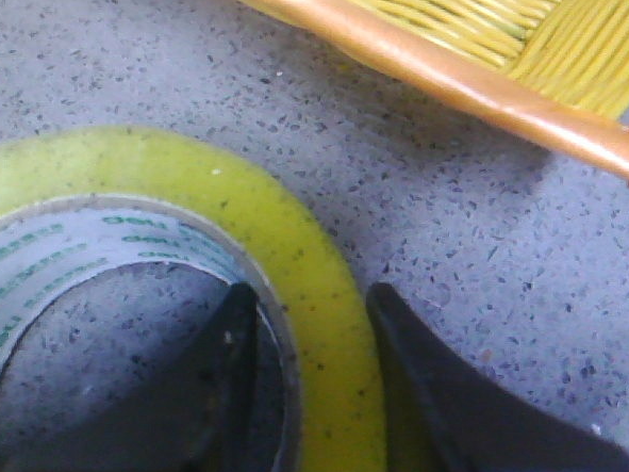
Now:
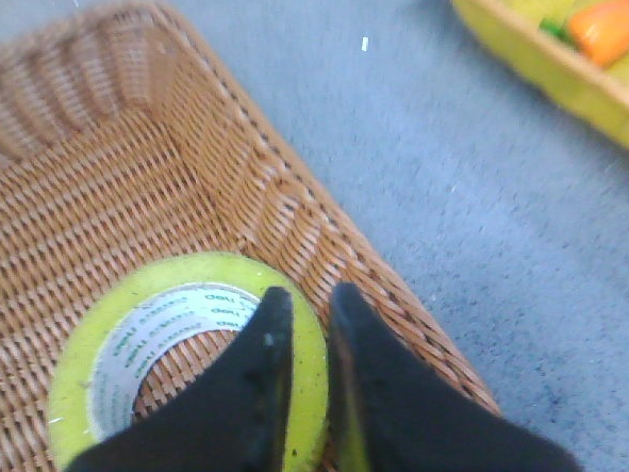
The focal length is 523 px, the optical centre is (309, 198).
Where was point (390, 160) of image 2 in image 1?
out of view
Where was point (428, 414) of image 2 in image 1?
on the gripper
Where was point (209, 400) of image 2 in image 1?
on the gripper
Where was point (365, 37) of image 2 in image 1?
out of view
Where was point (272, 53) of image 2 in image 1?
out of view
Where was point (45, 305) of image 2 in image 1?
out of view
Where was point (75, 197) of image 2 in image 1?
out of view
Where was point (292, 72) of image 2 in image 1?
out of view
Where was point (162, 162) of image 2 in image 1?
out of view
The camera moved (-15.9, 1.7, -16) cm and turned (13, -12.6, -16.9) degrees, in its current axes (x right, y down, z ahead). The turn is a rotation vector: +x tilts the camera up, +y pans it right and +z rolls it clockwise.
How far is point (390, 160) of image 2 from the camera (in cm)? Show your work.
Same point in image 1: out of view, so can't triangulate
Depth ~ 34.3 cm
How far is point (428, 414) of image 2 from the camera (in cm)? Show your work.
Same point in image 1: it moves with the camera, so can't triangulate
Depth ~ 7.1 cm
